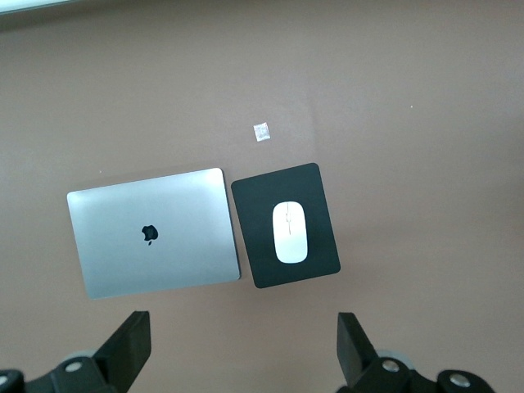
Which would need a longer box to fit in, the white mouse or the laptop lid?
The laptop lid.
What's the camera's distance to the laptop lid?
23.2 in.
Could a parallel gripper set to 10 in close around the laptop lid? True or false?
True.
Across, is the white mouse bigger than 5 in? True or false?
False.
